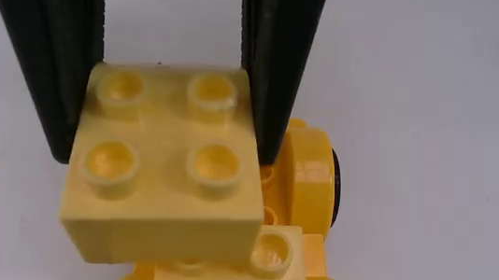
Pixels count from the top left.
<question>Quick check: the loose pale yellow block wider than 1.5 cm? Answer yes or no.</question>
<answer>Yes.</answer>
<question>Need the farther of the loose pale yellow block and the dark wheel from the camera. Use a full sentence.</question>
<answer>Of the two, the loose pale yellow block and the dark wheel, the farther is the dark wheel.</answer>
